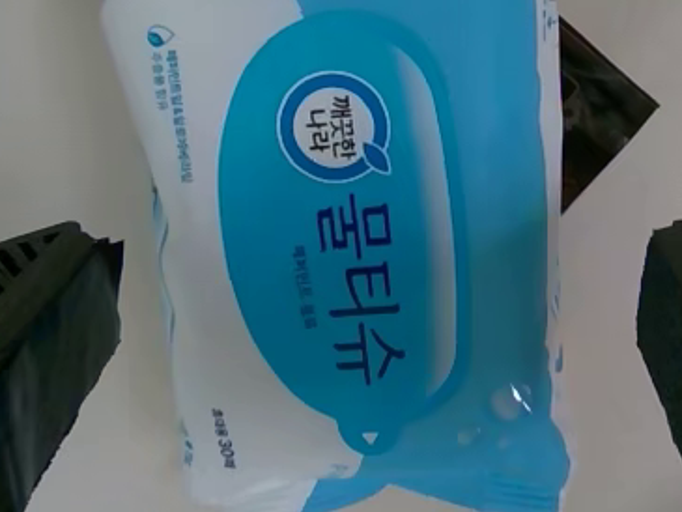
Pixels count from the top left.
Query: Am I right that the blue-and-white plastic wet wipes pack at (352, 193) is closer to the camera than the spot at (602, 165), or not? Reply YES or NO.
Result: YES
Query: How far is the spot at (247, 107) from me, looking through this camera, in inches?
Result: approx. 4.9 in
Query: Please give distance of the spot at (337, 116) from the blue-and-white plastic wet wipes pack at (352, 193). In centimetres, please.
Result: approx. 1.3 cm
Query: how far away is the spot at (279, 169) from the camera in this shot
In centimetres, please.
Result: approx. 12.6 cm
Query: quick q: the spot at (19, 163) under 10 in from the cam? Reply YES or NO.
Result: YES
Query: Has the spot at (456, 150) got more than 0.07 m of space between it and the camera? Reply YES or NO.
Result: YES
